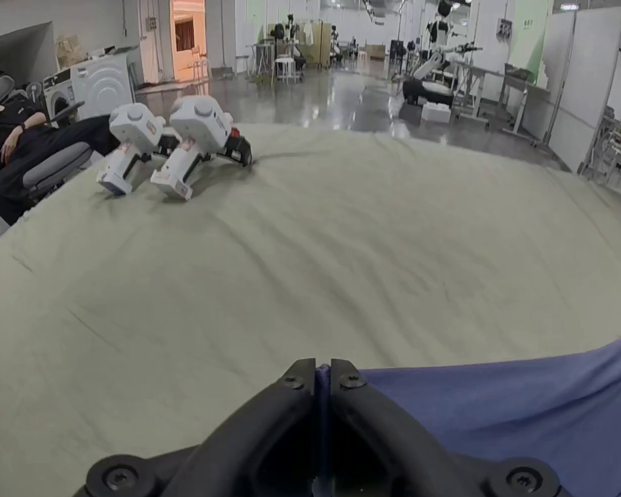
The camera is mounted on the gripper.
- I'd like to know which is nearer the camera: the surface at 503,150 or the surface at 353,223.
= surface at 353,223
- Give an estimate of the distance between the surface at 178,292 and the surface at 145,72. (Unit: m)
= 7.42
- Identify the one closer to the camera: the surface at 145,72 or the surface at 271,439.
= surface at 271,439
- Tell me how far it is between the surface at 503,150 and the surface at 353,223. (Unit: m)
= 2.76
